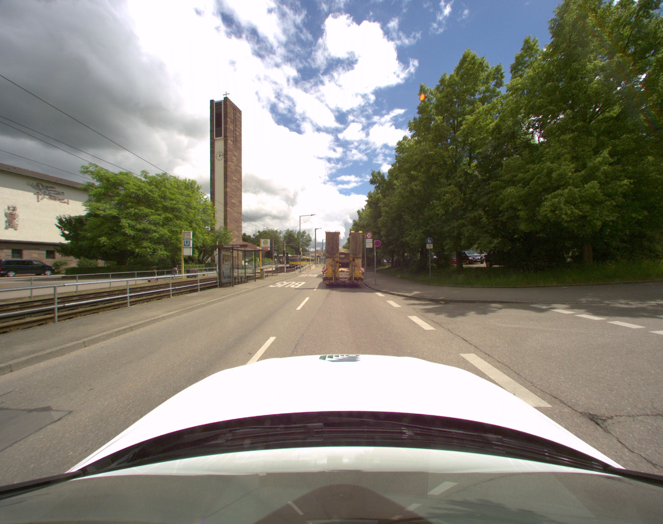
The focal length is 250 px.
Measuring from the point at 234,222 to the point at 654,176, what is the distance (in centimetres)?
5545

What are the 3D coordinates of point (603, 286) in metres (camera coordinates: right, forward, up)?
(9.66, 8.97, -0.93)

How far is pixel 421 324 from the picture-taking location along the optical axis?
6.07 meters

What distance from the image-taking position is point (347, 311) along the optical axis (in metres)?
7.82

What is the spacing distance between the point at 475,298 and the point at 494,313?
7.40ft

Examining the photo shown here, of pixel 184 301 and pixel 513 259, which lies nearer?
pixel 184 301

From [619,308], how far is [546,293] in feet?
8.90

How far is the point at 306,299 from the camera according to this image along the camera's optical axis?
408 inches

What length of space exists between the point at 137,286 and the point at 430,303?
1894cm

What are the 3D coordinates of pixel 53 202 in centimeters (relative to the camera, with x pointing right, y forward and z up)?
(-4421, 3874, 901)

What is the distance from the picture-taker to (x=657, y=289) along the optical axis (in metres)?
7.61

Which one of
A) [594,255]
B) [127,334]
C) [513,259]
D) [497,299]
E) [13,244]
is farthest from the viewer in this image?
[13,244]

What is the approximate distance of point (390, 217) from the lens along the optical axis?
17785 millimetres

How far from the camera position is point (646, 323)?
5.07 meters

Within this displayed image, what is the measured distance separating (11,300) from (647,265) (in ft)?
88.4

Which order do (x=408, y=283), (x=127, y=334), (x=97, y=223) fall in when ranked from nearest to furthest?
(x=127, y=334)
(x=408, y=283)
(x=97, y=223)

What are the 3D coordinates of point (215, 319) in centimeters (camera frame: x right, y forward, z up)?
(-324, 667, -157)

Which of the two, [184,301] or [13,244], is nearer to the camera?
[184,301]

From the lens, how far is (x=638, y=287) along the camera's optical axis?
8.18m

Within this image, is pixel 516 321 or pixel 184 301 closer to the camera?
pixel 516 321

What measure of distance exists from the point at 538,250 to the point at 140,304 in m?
19.4

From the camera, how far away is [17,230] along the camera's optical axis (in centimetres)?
3500

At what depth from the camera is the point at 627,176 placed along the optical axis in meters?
8.80
